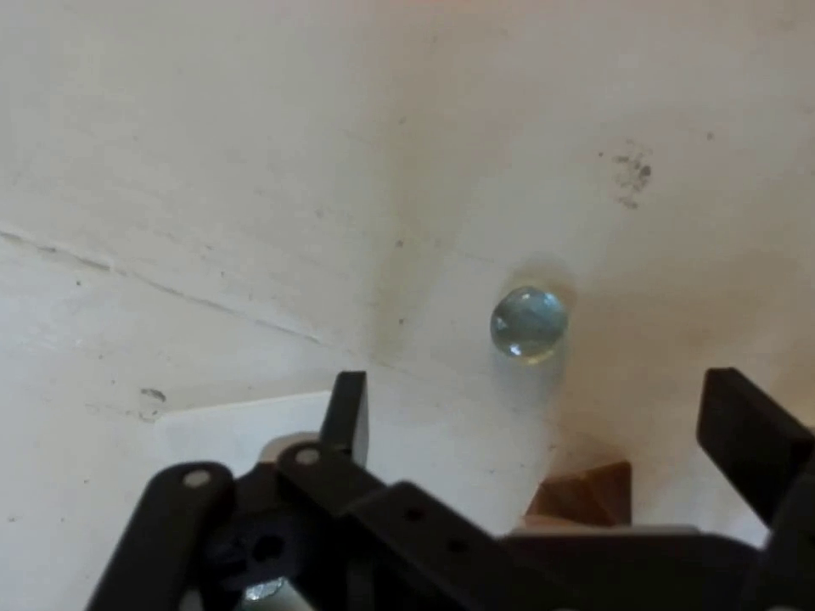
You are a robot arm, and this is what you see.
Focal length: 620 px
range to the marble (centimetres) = 16.2
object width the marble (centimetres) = 2.0
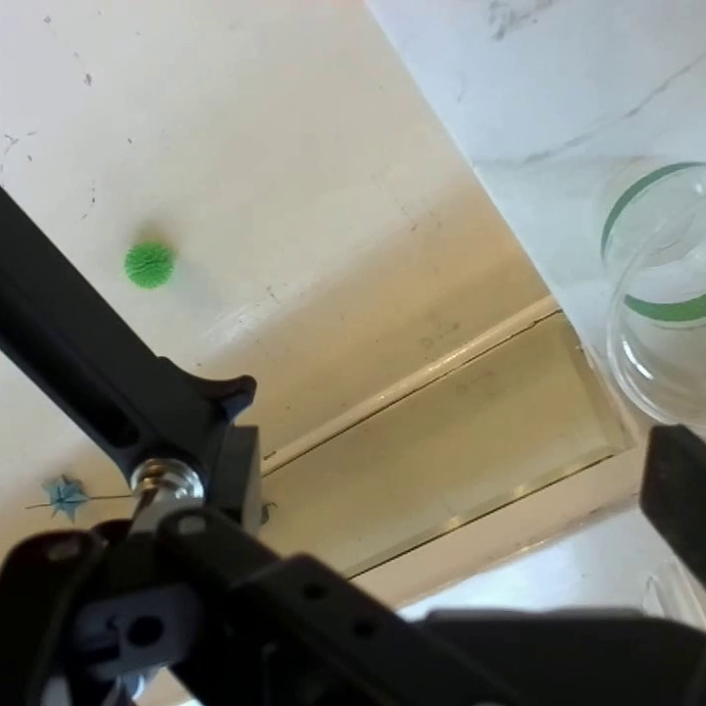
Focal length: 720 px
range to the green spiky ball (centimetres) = 60.6
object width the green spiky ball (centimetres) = 4.3
